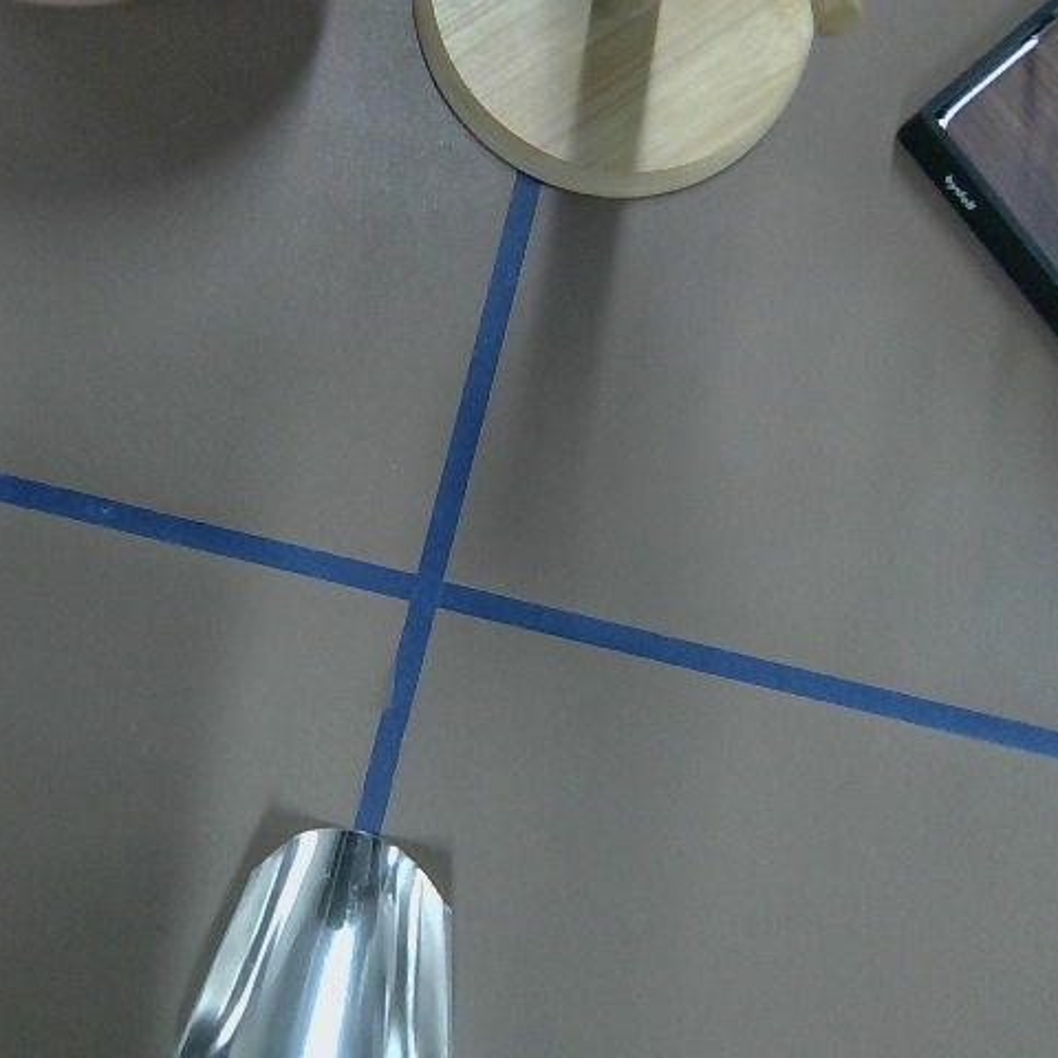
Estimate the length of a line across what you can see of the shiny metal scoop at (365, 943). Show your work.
Real span ≈ 7.9 cm
Endpoints: (221, 943), (450, 943)
Span in pixels = 450 - 221 = 229 px
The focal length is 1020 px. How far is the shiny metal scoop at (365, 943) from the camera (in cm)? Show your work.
Distance from the camera = focal length * real span / span in pixels = 1020 * 7.9 / 229 = 35.2 cm
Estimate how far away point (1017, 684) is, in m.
0.39
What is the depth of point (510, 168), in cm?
37.7
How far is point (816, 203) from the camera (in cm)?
38.6
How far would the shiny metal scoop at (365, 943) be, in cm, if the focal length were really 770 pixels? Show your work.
Distance from the camera = focal length * real span / span in pixels = 770 * 7.9 / 229 = 26.6 cm
